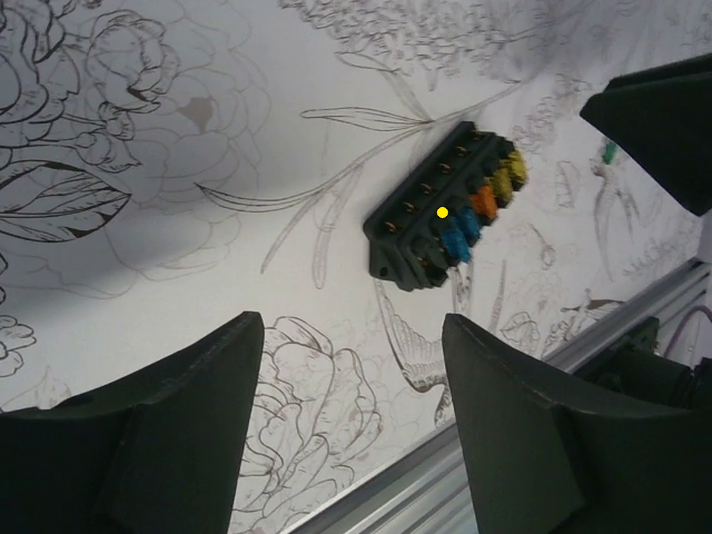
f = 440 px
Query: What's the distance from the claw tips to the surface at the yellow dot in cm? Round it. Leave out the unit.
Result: 10
